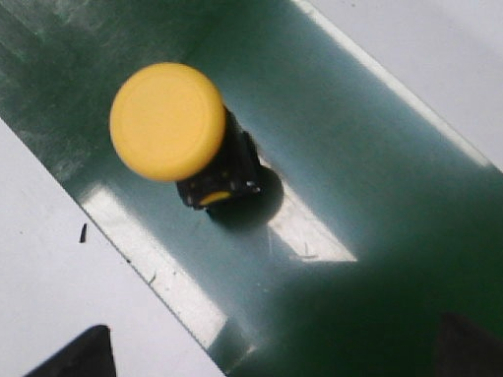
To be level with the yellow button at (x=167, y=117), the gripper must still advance 4.7 cm.
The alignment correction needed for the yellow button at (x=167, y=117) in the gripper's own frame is 3.4 cm to the left and 5.0 cm up.
